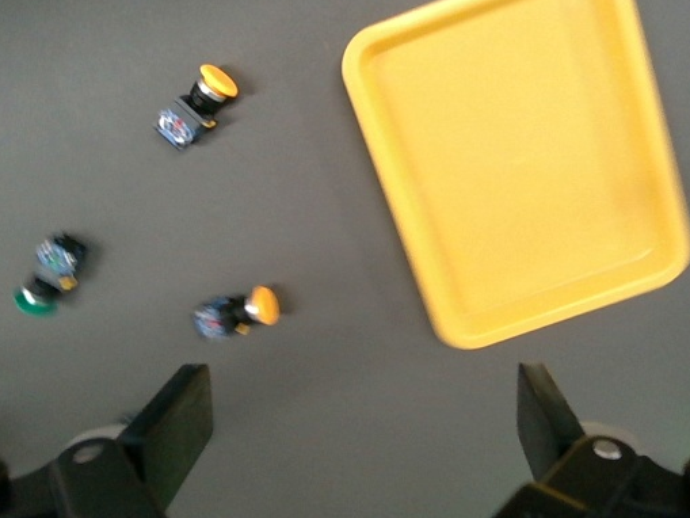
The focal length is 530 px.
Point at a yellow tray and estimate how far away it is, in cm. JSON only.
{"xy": [507, 106], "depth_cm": 50.7}
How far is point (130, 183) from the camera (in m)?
0.52
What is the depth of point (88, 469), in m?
0.10
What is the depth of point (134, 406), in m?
0.58
